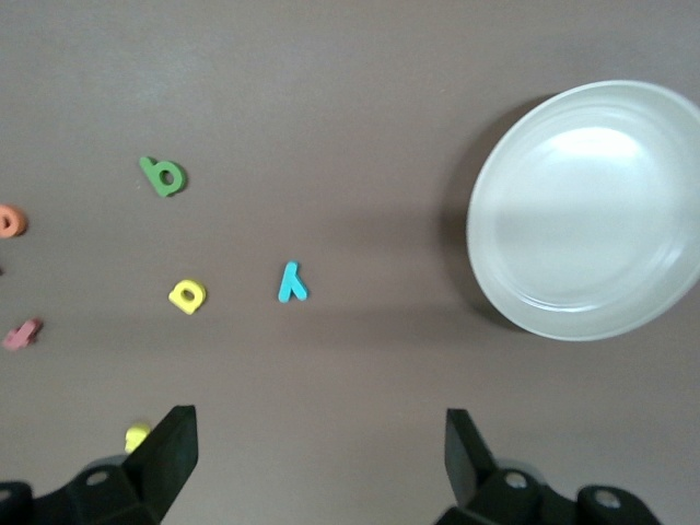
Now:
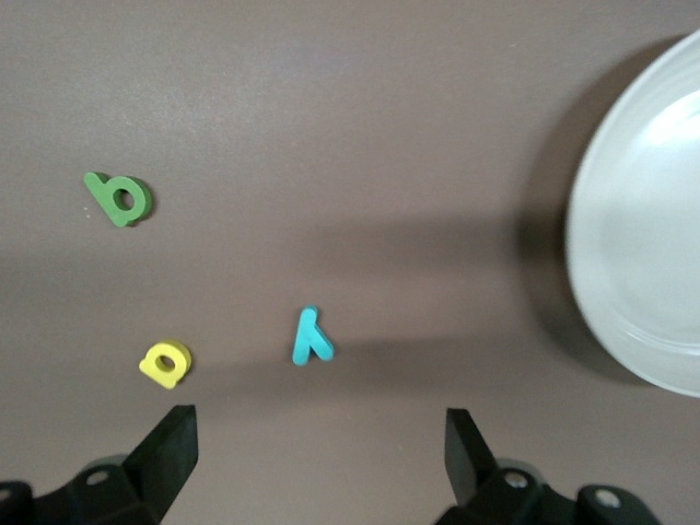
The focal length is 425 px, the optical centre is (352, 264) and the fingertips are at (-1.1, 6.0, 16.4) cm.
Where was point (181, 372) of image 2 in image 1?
[198, 302]
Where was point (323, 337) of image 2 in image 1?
[300, 283]
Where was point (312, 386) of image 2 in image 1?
[290, 319]
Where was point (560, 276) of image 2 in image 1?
[467, 257]
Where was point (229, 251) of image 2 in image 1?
[238, 218]
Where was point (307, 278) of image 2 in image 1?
[292, 241]
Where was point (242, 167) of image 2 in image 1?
[251, 160]
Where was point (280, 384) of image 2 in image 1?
[268, 315]
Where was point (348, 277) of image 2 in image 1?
[321, 243]
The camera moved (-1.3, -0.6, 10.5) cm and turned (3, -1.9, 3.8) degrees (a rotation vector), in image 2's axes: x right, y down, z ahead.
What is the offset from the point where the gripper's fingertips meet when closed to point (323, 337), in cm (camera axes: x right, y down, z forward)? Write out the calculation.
Match in image 1: (300, 283)
Lens distortion: small
Without the rotation = (300, 283) rotated by (-3, 1.9, -3.8) degrees = (316, 308)
Parallax in y = 308 − 337 = -29 px
Pixels from centre = 308 − 264 = 44 px
Depth = (focal length × move down − pixels from centre × move ahead) ÷ parallax = (425 × (-0.6) − 44 × 10.5) ÷ (-29) = (-255 − 462) ÷ (-29) = -717 ÷ (-29) = 24.7 cm
Right of the camera = (x − centre x) × depth ÷ focal length = (323 − 352) × 24.7 ÷ 425 = -1.7 cm
Down from the camera = (y − centre y) × depth ÷ focal length = (337 − 264) × 24.7 ÷ 425 = 4.2 cm
Offset = (right, down, depth) − fingertips = (-1.7, 4.2, 24.7) − (-1.1, 6.0, 16.4) = (-0.6, -1.8, 8.3) cm
Between the fingers? no
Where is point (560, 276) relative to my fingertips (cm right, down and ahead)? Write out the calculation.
Match in image 1: (467, 257)
Lens distortion: small
Without the rotation = (467, 257) rotated by (-3, 1.9, -3.8) degrees = (482, 271)
Parallax in x = 482 − 560 = -78 px
Pixels from centre = 482 − 352 = 130 px
Depth = (focal length × move right − pixels from centre × move ahead) ÷ parallax = (425 × (-1.3) − 130 × 10.5) ÷ (-78) = (-552.5 − 1365) ÷ (-78) = -1917.5 ÷ (-78) = 24.6 cm
Right of the camera = (x − centre x) × depth ÷ focal length = (560 − 352) × 24.6 ÷ 425 = 12.0 cm
Down from the camera = (y − centre y) × depth ÷ focal length = (276 − 264) × 24.6 ÷ 425 = 0.7 cm
Offset = (right, down, depth) − fingertips = (12.0, 0.7, 24.6) − (-1.1, 6.0, 16.4) = (13.1, -5.3, 8.2) cm
Between the fingers? no
